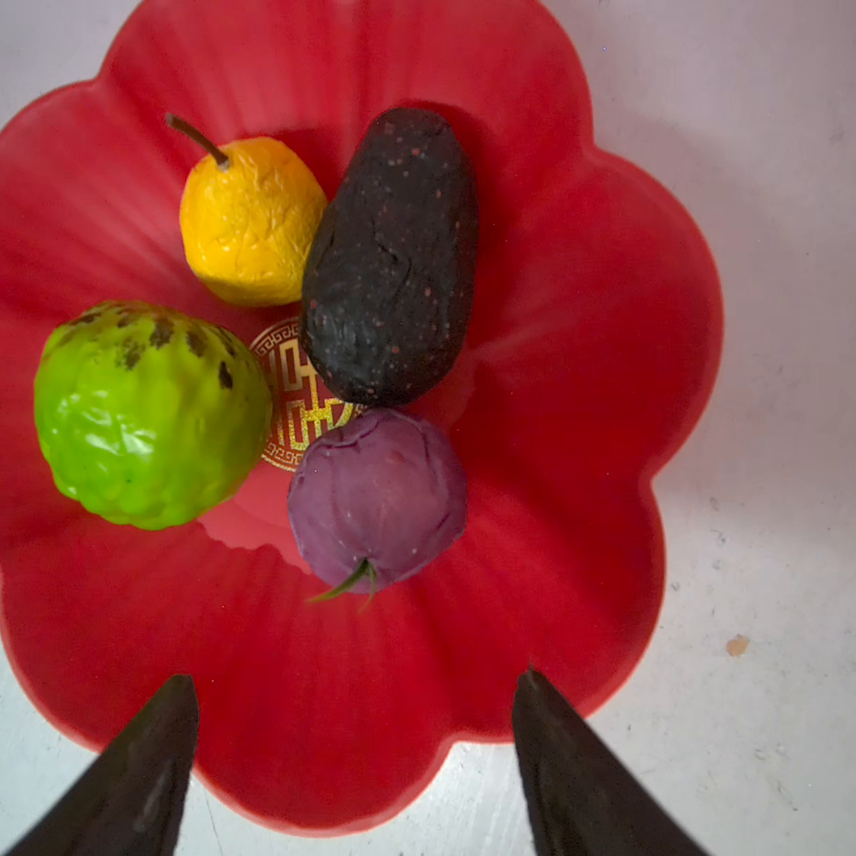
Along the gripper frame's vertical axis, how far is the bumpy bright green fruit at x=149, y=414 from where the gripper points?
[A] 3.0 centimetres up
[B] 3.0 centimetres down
[A]

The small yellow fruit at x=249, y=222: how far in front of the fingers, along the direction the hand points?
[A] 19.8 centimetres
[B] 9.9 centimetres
[B]

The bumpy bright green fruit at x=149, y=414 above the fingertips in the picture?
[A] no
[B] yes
[B]

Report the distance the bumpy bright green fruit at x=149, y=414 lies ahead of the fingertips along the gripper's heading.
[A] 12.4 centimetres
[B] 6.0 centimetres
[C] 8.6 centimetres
[B]

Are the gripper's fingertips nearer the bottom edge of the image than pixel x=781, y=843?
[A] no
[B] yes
[A]

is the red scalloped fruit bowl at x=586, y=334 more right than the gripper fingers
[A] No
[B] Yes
[B]

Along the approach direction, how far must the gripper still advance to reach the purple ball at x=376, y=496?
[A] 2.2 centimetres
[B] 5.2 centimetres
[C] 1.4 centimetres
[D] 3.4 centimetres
[B]

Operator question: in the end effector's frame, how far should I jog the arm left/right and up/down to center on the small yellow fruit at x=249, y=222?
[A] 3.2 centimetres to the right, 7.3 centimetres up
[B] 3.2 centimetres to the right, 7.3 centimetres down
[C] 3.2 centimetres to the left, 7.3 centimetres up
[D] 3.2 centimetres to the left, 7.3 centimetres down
[C]

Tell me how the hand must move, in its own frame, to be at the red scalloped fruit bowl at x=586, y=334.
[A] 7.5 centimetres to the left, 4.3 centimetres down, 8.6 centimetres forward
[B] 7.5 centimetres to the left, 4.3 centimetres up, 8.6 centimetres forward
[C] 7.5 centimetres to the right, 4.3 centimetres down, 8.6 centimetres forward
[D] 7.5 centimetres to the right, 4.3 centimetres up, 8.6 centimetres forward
[D]

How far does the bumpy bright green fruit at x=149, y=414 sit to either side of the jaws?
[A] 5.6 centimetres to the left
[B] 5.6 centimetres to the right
[A]

